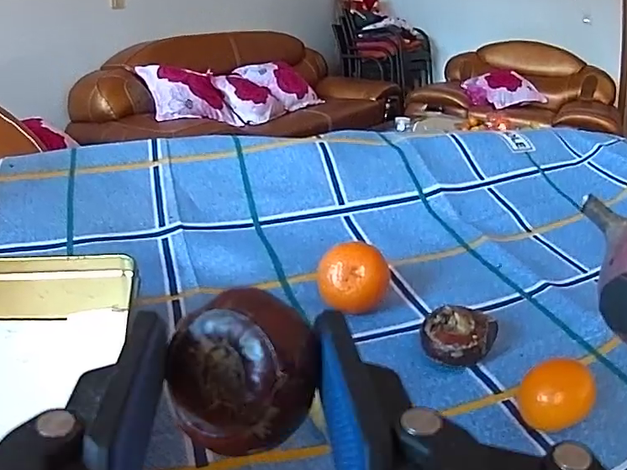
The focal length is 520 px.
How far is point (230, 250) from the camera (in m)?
0.389
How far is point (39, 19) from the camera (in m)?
2.480
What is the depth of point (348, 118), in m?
3.002
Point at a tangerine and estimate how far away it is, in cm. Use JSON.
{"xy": [353, 271], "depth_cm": 30.7}
